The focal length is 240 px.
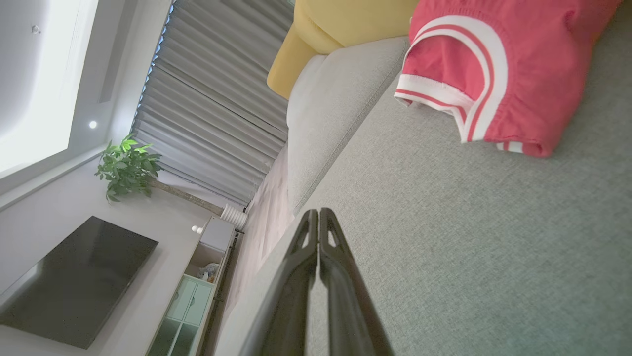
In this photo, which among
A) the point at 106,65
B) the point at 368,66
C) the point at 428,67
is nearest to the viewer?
the point at 428,67

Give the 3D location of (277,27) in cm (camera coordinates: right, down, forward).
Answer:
(-50.4, -222.0, 313.6)

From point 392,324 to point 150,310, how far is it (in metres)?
2.754

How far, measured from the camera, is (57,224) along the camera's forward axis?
2.314 meters

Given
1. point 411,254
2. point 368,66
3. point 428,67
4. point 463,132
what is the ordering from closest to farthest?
point 463,132 → point 411,254 → point 428,67 → point 368,66

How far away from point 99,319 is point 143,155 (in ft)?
6.563

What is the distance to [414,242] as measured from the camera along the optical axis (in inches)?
7.67

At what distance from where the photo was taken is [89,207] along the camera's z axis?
103.64 inches

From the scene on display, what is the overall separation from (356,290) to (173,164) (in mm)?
4441

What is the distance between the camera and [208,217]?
11.506 ft

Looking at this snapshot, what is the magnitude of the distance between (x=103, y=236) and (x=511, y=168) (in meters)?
3.262

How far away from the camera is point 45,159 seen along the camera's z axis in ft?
8.546

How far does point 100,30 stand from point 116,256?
237.2 centimetres

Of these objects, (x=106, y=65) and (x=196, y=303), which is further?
(x=106, y=65)

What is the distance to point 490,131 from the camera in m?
0.150

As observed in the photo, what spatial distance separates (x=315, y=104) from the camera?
928 mm

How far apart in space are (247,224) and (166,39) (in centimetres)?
260.3

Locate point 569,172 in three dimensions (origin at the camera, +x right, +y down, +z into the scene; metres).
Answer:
(0.138, -0.014, 0.128)

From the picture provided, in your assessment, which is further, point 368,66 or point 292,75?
point 292,75

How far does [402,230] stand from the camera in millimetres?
210

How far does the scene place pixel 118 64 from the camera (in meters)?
2.967

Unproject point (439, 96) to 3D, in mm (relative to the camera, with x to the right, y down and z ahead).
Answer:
(112, -92, 219)

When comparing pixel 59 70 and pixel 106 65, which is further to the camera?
pixel 106 65
